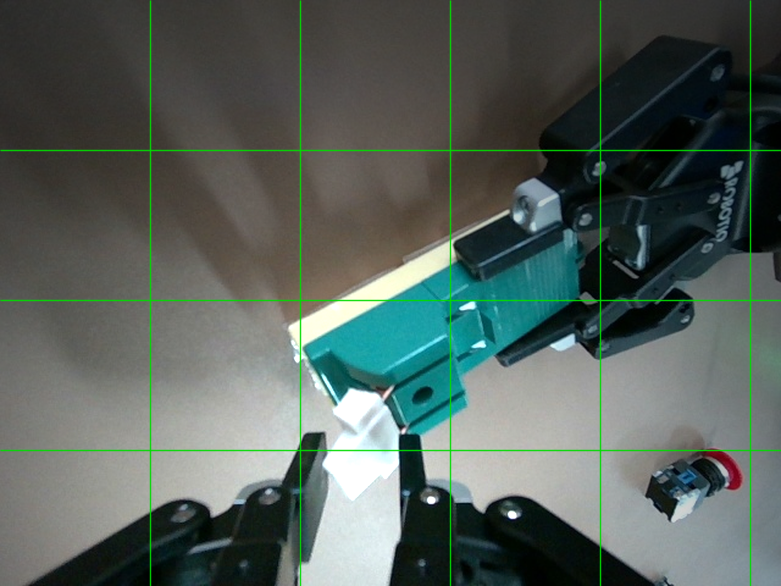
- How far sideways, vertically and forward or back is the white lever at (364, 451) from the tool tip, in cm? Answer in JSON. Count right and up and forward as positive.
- {"right_cm": 0.1, "up_cm": 1.2, "forward_cm": -1.4}
